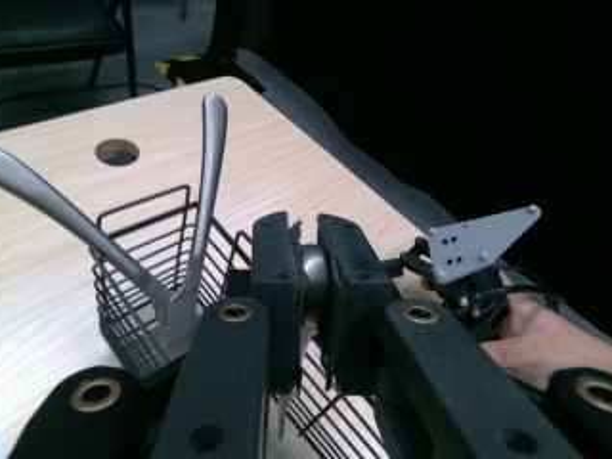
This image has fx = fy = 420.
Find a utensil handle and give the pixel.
312,270
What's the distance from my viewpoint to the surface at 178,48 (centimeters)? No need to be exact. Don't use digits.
One hundred seventy-nine centimetres.
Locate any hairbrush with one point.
No hairbrush in this image.
